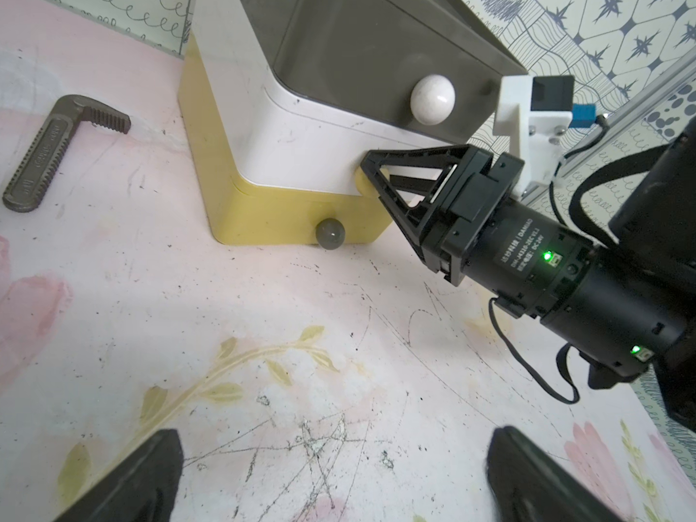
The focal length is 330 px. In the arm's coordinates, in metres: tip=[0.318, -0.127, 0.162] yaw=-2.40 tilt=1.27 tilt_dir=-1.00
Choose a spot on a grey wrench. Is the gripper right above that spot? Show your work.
Grey wrench: pixel (74, 108)
Where the gripper would land: (215, 517)
Error right in the picture ≈ -0.185 m
Error up in the picture ≈ 0.247 m
Picture right, in the arm's axes = (cos(yaw), sin(yaw)) = (cos(-2.40), sin(-2.40)) = (-0.737, -0.675)
Picture up, in the arm's axes = (-sin(yaw), cos(yaw)) = (0.675, -0.737)
Move = error right · picture right + error up · picture up = -0.185 · (-0.737, -0.675) + 0.247 · (0.675, -0.737) = (0.303, -0.057) m
New position = tip + move = (0.318, -0.127) + (0.303, -0.057) = (0.621, -0.184) m
Distance to move = √(0.303² + (-0.057)²) = 0.308 m
Lined up (within 0.02 m)? 0.308 ≥ 0.02, so no
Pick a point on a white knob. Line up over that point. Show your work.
White knob: pixel (434, 92)
Where the gripper would land: (215, 517)
Error right in the picture ≈ 0.047 m
Error up in the picture ≈ 0.190 m
Picture right, in the arm's axes = (cos(yaw), sin(yaw)) = (cos(-2.40), sin(-2.40)) = (-0.737, -0.675)
Picture up, in the arm's axes = (-sin(yaw), cos(yaw)) = (0.675, -0.737)
Move = error right · picture right + error up · picture up = 0.047 · (-0.737, -0.675) + 0.190 · (0.675, -0.737) = (0.094, -0.172) m
New position = tip + move = (0.318, -0.127) + (0.094, -0.172) = (0.412, -0.299) m
Distance to move = √(0.094² + (-0.172)²) = 0.196 m
Lined up to begin with (within 0.02 m)? 0.196 ≥ 0.02, so no
